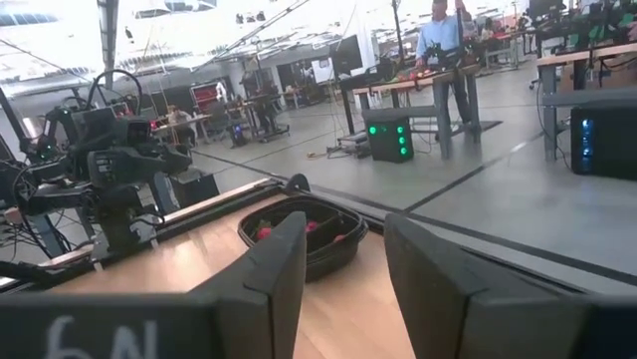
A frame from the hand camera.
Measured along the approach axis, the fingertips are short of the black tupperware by 36.7cm.
